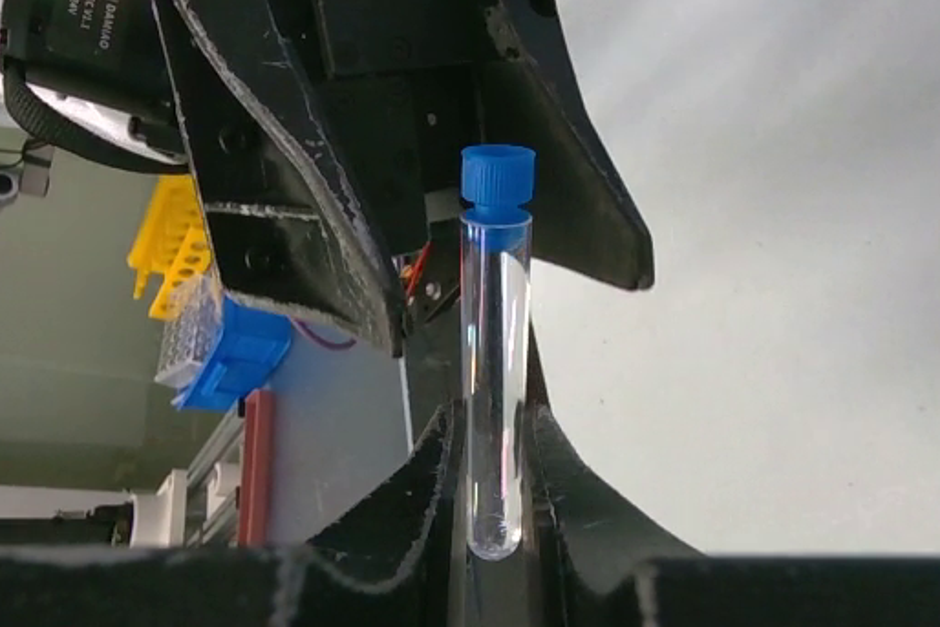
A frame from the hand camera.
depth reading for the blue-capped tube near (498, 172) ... 12 cm
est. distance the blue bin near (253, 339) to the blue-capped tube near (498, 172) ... 79 cm
